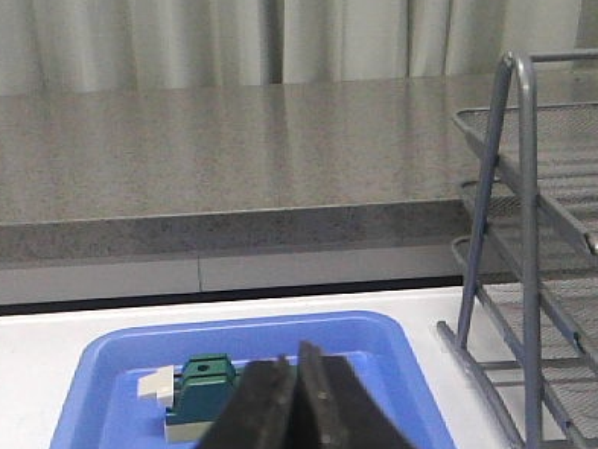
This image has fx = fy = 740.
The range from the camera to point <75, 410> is 21.2 inches.
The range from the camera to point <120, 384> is 24.3 inches.
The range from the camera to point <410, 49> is 48.7 inches.
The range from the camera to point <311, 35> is 47.8 inches.
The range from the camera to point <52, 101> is 46.8 inches.
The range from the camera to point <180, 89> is 48.4 inches.
